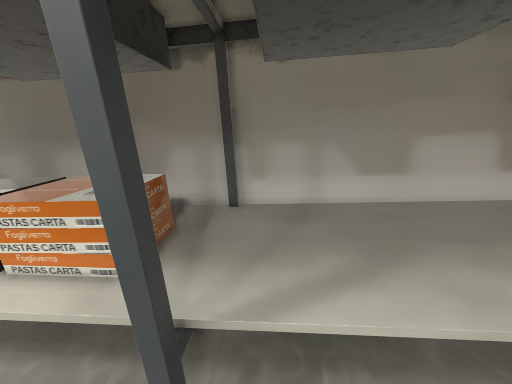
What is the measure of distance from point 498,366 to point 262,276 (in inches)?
20.68

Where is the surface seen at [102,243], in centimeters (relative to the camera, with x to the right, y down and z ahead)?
(-32.4, 10.9, 45.8)

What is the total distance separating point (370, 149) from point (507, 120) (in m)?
0.445

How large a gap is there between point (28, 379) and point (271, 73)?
1034 mm

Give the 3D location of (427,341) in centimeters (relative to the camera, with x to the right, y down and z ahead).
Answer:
(40.3, 35.1, 50.9)

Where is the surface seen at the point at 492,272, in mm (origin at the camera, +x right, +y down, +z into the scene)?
(473, 161, 434)

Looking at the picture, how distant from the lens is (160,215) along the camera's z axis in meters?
0.622

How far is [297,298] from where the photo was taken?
1.295 feet

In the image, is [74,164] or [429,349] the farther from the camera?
[74,164]

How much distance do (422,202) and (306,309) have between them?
2.317 ft

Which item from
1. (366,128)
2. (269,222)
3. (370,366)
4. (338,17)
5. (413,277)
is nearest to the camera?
(338,17)

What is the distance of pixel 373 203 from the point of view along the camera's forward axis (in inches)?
32.29

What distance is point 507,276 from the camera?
1.381ft

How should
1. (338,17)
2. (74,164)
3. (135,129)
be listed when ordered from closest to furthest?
(338,17)
(135,129)
(74,164)

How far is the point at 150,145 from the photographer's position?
2.878ft

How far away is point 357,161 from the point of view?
823 mm

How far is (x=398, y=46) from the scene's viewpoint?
56.9cm

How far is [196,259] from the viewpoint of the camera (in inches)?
20.79

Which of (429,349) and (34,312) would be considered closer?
(34,312)

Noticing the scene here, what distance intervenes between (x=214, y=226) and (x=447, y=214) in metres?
0.751

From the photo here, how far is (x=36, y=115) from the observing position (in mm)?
882

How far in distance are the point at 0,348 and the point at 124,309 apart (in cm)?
47.3

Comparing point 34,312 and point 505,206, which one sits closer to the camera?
point 34,312
